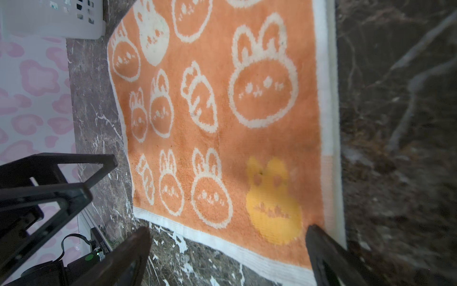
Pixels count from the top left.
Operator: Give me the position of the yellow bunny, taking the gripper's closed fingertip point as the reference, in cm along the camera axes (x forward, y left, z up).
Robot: (1.5, -3.3, 0.9)
